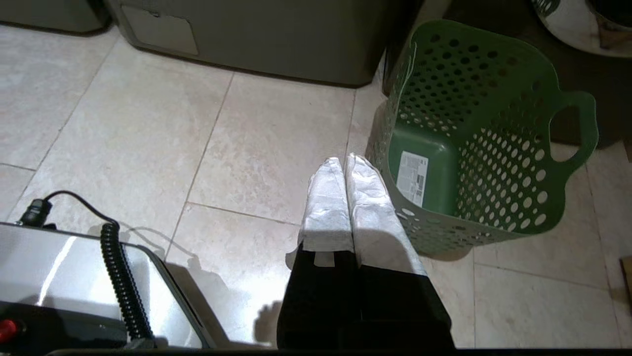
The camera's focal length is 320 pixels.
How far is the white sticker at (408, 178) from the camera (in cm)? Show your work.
Actual size ~ 7.2 cm
Endpoints: (397, 176), (425, 181)
Size in pixels = sqrt((425 - 397)**2 + (181 - 176)**2) = 28 px
Distance = focal length * actual size / size in pixels = 320 * 7.2 / 28 = 82.3 cm
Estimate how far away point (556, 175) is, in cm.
49.2
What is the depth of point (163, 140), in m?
0.755
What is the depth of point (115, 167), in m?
0.714
